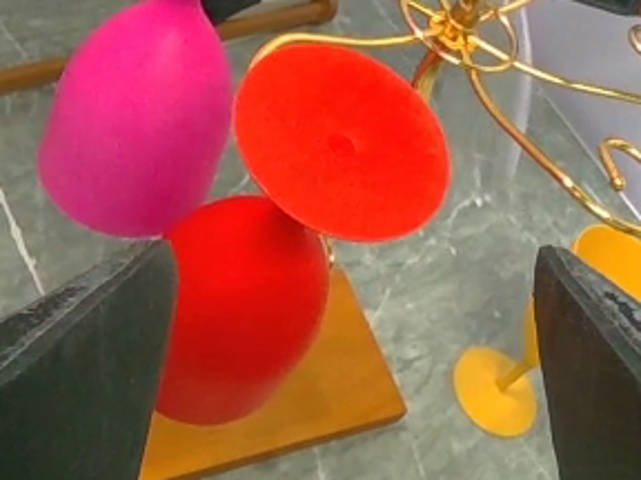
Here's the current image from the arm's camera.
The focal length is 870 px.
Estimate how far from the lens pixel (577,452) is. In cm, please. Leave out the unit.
12.1

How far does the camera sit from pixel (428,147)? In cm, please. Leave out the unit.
29.0

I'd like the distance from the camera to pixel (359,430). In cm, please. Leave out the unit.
60.4

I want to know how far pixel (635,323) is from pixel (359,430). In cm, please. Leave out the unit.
50.4

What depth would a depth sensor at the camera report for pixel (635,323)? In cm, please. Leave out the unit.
11.4

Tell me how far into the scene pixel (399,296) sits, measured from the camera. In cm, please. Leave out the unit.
69.8

